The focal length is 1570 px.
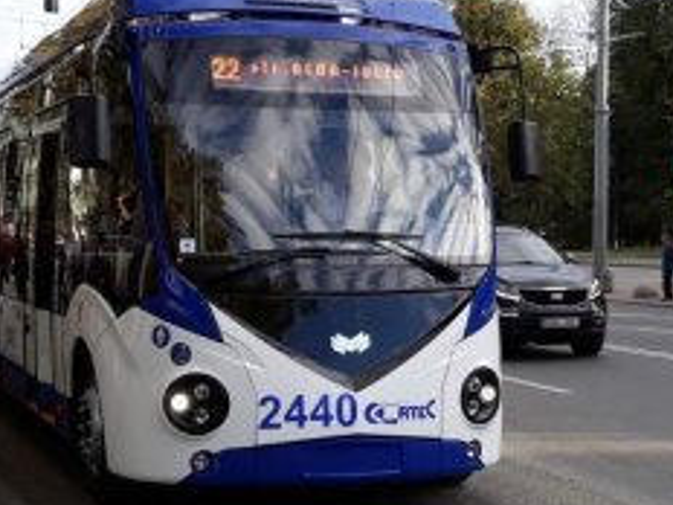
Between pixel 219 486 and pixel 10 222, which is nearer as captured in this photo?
pixel 219 486

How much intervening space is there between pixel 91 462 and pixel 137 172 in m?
1.80

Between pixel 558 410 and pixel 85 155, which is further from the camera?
pixel 558 410

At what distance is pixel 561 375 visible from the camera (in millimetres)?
17166

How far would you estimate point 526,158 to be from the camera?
9953 mm

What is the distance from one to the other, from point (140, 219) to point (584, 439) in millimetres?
4750

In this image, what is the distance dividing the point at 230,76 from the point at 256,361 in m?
1.70

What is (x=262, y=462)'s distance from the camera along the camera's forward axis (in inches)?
332

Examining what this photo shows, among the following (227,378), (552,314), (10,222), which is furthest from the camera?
(552,314)

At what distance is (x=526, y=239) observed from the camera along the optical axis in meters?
21.5

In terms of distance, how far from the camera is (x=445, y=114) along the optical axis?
9384 mm

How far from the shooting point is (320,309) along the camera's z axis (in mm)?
8509

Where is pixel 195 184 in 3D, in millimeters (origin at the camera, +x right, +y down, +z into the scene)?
(-777, -377, 8693)

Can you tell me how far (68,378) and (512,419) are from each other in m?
4.54

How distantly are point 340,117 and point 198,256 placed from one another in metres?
1.23

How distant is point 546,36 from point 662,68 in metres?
5.64

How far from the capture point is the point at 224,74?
897 centimetres

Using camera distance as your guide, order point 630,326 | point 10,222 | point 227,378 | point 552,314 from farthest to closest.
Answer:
1. point 630,326
2. point 552,314
3. point 10,222
4. point 227,378

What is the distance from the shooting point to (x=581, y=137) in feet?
237

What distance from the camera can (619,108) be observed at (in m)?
79.7

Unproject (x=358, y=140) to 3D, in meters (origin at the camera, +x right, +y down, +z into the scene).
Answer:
(0.13, -0.64, 9.02)

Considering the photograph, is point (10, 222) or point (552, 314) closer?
point (10, 222)

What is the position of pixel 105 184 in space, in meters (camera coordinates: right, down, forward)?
(-1.36, -0.40, 9.30)
